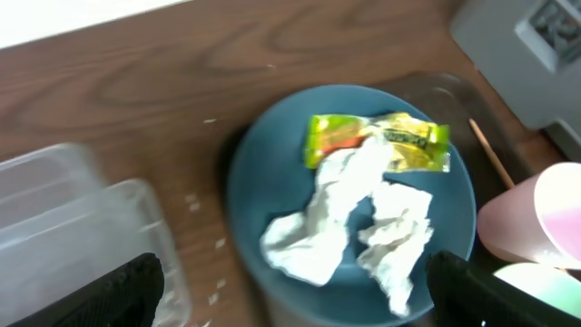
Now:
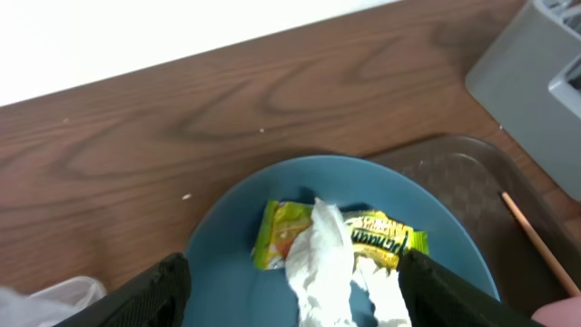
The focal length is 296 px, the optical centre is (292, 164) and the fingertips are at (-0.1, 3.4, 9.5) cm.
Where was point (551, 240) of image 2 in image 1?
[502, 155]
